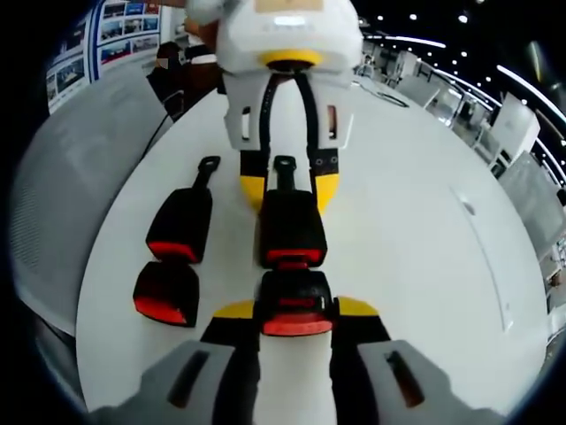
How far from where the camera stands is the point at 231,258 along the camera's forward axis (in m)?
0.156

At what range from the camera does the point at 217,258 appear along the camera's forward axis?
15.4 cm

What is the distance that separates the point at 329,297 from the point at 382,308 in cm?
6.6

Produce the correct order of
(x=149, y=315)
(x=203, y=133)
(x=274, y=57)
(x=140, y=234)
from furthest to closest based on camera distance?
(x=203, y=133) → (x=140, y=234) → (x=149, y=315) → (x=274, y=57)

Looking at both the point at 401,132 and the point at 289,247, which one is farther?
the point at 401,132

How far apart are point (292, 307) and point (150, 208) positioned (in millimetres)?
195

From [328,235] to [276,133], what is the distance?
0.210m

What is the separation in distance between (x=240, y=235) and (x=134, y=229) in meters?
0.131

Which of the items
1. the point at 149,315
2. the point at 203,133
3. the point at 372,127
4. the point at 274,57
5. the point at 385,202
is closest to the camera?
the point at 274,57

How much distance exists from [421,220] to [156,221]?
30.6 cm

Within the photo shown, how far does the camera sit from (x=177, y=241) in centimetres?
12.7

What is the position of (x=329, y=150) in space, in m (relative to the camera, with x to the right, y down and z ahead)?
(0.031, -0.052, 0.136)

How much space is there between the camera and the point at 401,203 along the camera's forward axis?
0.224 m

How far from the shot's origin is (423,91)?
3.011ft

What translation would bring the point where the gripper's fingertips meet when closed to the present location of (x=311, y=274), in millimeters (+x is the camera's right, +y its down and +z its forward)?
(11, -21, 0)

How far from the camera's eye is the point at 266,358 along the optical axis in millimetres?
108

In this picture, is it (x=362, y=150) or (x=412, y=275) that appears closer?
(x=412, y=275)

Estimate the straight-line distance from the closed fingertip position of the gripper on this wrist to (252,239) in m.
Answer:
0.072

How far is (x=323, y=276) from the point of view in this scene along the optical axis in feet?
0.411

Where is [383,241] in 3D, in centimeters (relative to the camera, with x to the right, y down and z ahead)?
(10.0, 2.6, 18.3)

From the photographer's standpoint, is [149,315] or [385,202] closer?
[149,315]

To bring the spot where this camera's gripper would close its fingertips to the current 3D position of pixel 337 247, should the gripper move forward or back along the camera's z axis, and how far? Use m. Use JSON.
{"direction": "forward", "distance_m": 0.048}

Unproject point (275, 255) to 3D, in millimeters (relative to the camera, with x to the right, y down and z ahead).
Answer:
(-10, 28, 132)

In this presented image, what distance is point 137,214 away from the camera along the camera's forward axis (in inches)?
6.77

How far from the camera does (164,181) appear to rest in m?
0.209

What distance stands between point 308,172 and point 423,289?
0.199m

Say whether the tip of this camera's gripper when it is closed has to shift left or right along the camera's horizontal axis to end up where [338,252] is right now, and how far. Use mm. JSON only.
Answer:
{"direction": "right", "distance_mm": 41}
